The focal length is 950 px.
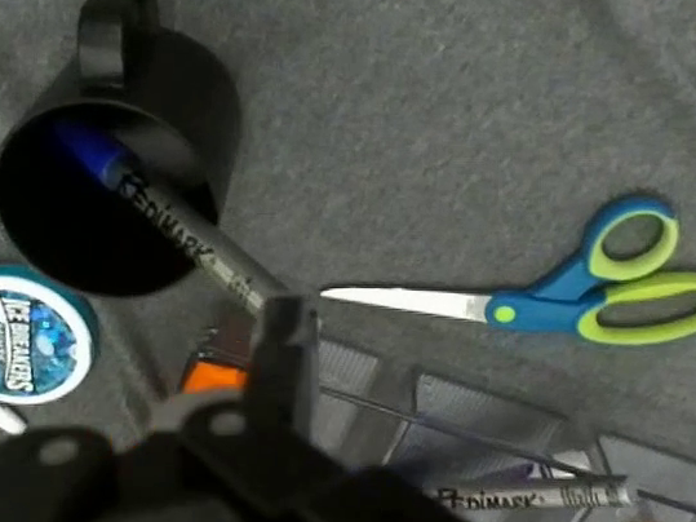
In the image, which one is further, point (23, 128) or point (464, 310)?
point (464, 310)

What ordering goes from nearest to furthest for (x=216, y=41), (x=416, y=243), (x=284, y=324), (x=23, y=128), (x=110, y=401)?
(x=284, y=324), (x=23, y=128), (x=216, y=41), (x=416, y=243), (x=110, y=401)

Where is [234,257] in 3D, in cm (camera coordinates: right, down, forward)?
(-3.8, -0.1, 32.1)

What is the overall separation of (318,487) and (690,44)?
37.0cm

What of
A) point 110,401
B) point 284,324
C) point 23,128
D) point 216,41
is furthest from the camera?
point 110,401

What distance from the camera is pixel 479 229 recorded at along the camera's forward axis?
0.463m

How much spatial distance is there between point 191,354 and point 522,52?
0.681 ft

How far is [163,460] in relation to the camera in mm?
117

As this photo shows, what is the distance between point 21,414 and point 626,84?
36.0 cm

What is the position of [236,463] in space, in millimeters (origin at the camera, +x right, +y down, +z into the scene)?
(-12, 23, 109)

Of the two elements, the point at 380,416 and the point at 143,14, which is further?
the point at 380,416

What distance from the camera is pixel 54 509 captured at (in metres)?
0.100

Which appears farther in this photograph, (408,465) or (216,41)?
(408,465)

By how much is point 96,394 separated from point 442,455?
191mm

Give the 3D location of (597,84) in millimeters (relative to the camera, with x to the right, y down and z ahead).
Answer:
(113, -80, 422)

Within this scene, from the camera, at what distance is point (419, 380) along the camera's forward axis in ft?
1.674

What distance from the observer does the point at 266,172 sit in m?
0.451

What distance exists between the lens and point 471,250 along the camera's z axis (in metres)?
0.469

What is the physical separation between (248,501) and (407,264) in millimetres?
375

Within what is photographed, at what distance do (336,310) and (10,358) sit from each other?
0.164 m

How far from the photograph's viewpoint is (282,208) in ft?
1.513

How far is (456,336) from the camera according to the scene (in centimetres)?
49.6

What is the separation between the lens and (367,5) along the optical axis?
1.340 ft
